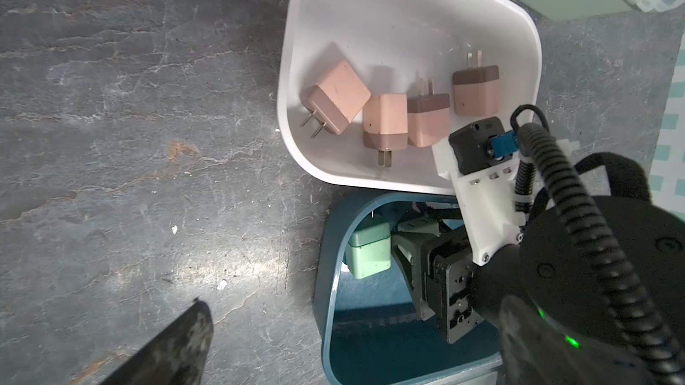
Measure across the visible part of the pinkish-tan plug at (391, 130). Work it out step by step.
Real span ≈ 3.9 cm
Edge pixels: (363, 130), (407, 130)
Apparent span = 407 - 363 = 44 px
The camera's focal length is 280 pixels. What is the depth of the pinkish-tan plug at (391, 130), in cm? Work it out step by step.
Distance from the camera = focal length · real span / apparent span = 280 · 3.9 / 44 = 24.8 cm
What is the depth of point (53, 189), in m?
0.19
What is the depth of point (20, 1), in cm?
17.0
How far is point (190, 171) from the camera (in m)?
0.22
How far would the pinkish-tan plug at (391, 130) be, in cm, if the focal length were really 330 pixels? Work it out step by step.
Distance from the camera = focal length · real span / apparent span = 330 · 3.9 / 44 = 29.2 cm
